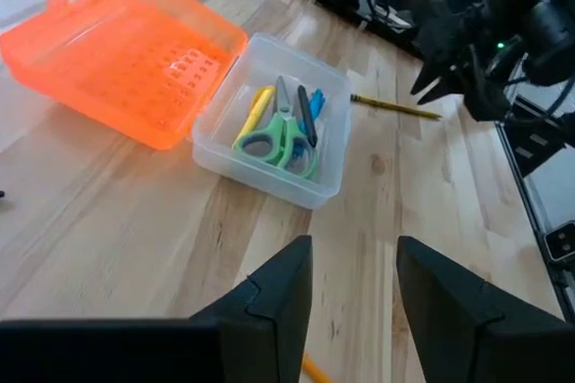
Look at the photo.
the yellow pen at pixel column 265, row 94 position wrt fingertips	Left: 3.1 inches / up: 1.2 inches / forward: 11.5 inches
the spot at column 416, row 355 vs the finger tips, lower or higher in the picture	Lower
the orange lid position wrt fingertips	Left: 7.9 inches / up: 2.6 inches / forward: 10.1 inches
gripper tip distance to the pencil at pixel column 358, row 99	16.2 inches
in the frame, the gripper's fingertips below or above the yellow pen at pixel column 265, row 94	Below
